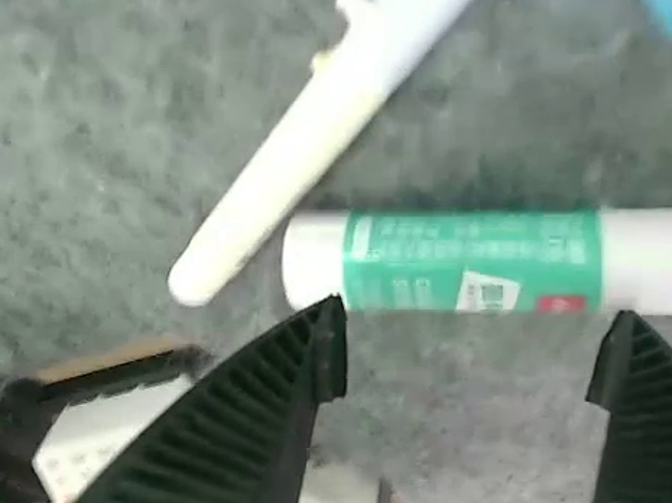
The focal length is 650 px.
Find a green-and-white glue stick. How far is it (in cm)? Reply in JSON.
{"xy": [503, 259], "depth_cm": 13.6}
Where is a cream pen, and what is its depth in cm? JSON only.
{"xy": [359, 87], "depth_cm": 12.0}
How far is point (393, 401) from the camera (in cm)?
18.6
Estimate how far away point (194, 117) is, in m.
0.14
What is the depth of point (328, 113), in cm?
12.3
